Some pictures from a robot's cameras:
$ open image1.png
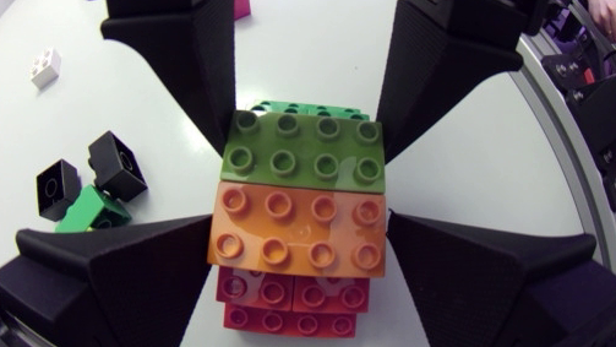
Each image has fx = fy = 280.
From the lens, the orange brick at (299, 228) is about 9.6 centimetres away.
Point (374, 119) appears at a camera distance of 18.0 centimetres.
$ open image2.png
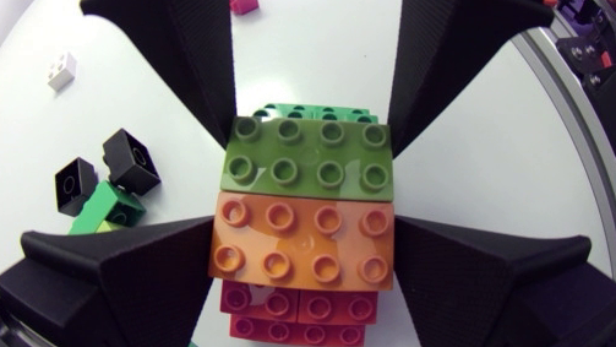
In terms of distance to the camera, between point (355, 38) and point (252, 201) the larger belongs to point (355, 38).
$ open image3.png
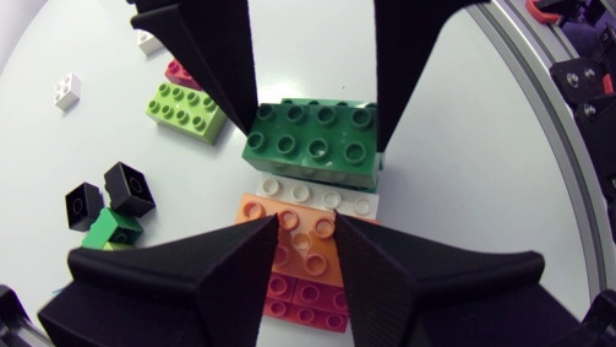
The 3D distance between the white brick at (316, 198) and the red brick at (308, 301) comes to 5.1 centimetres.
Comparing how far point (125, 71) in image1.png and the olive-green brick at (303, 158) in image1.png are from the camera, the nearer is the olive-green brick at (303, 158) in image1.png.
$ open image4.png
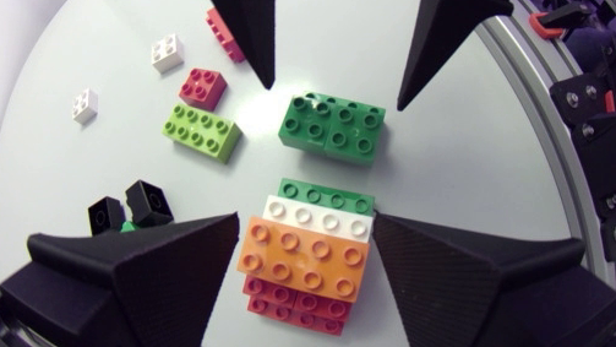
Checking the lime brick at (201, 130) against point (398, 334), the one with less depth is point (398, 334).
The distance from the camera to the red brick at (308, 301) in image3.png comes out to 12.3 centimetres.
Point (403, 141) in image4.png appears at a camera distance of 20.2 centimetres.
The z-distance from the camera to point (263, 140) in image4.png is 21.8 centimetres.
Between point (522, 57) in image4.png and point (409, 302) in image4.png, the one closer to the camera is point (409, 302) in image4.png.
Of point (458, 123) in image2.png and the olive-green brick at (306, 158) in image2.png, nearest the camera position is the olive-green brick at (306, 158) in image2.png.
